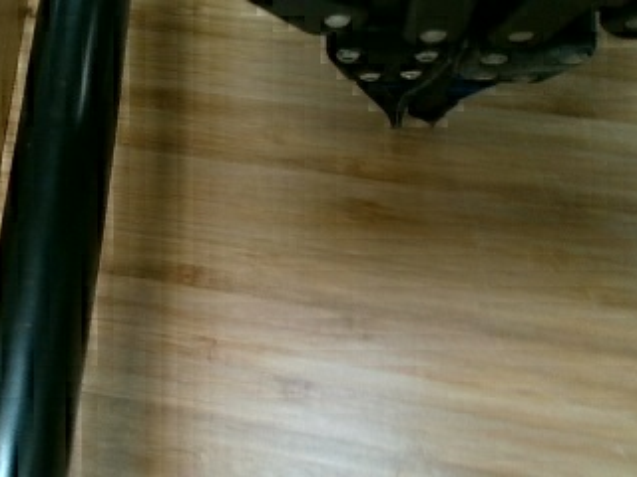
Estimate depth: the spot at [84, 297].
135 millimetres.

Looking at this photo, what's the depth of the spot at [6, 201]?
137 millimetres.

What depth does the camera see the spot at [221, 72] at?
208 millimetres.

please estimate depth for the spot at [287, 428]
181 millimetres.

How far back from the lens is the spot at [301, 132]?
201 millimetres.

